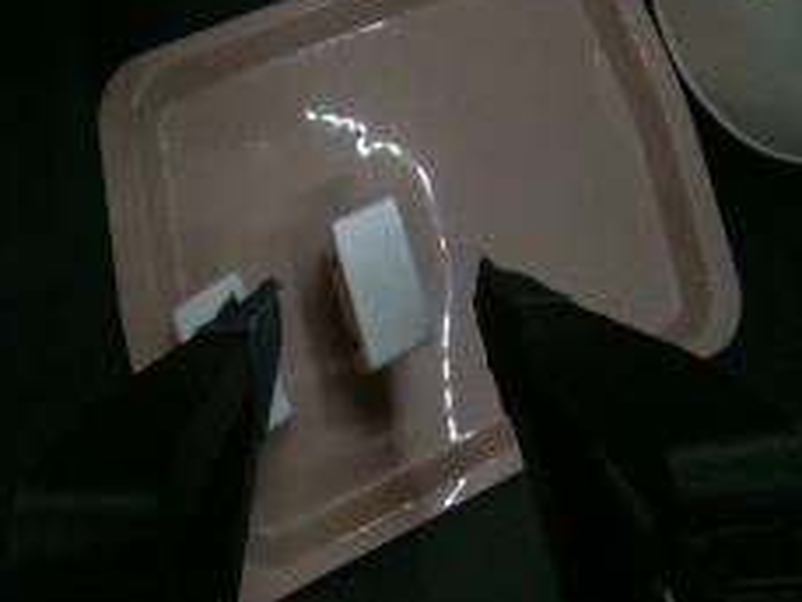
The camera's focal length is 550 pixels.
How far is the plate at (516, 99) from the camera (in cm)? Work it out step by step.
Actual span ≈ 23.1 cm
Edges: (133, 362), (689, 112)
Apparent span = √((689 − 133)² + (362 − 112)²) = 610 px
Distance = focal length × actual span / apparent span = 550 × 23.1 / 610 = 20.8 cm
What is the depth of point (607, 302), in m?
0.221
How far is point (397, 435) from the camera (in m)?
0.199
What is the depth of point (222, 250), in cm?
20.3
